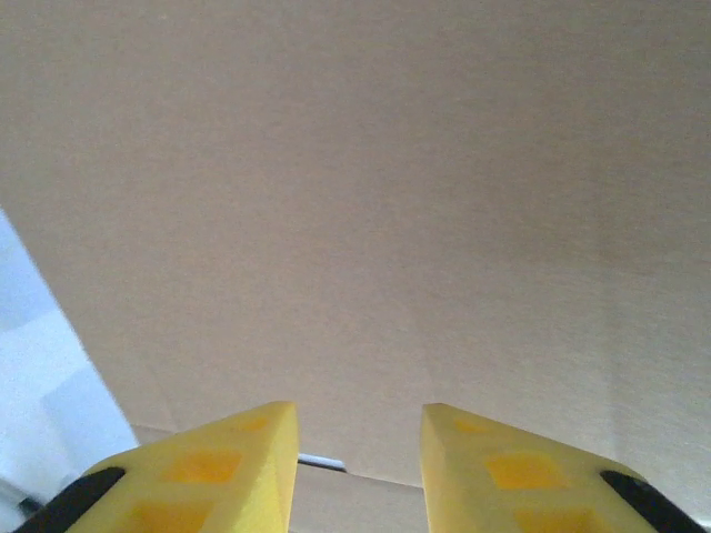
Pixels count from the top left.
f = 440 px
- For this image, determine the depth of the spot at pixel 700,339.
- 4.0 inches
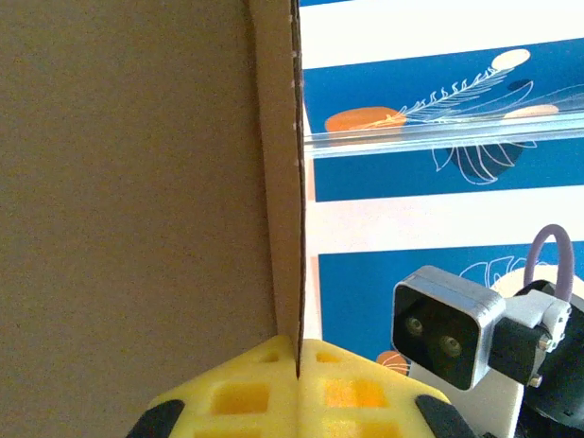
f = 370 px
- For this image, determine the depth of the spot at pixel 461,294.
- 6.2 inches
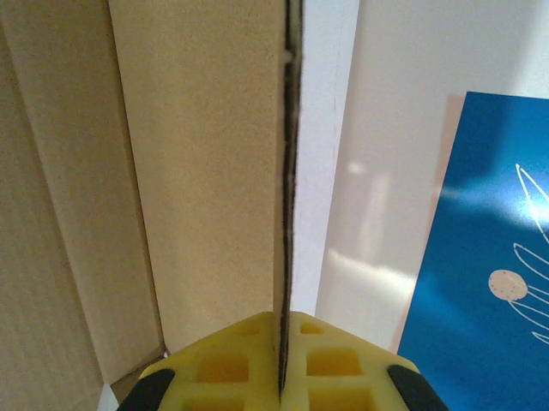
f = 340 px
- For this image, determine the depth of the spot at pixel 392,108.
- 15.0 inches
